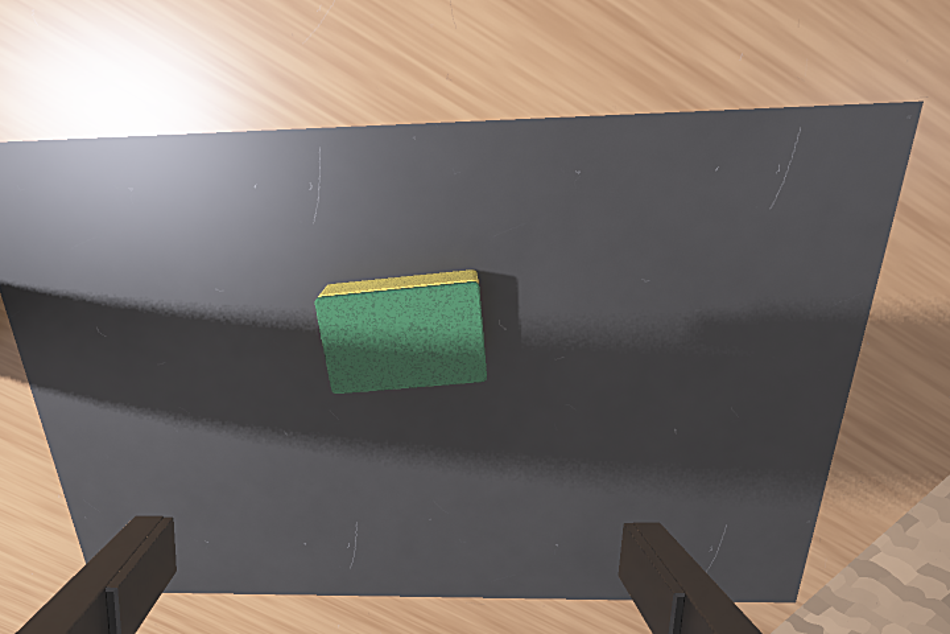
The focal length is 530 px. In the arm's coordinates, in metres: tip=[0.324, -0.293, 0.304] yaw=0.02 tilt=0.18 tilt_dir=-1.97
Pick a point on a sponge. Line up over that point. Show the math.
Sponge: pixel (403, 332)
Where the gripper would land: (434, 269)
Gap right in the image ≈ -0.019 m
Gap up in the image ≈ -0.034 m
Image right, in the arm's axes = (cos(yaw), sin(yaw)) = (cos(0.02), sin(0.02)) = (1.000, 0.020)
Image up, in the arm's axes = (-sin(yaw), cos(yaw)) = (-0.020, 1.000)
Move = gap right * image right + gap up * image up = -0.019 * (1.000, 0.020) + (-0.034) * (-0.020, 1.000) = (-0.018, -0.034) m
New position = tip + move = (0.324, -0.293) + (-0.018, -0.034) = (0.306, -0.327) m
Length of the move = sqrt((-0.018)^2 + (-0.034)^2) = 0.038 m
Lined up before moving (within 0.02 m)? 0.038 >= 0.02, so no
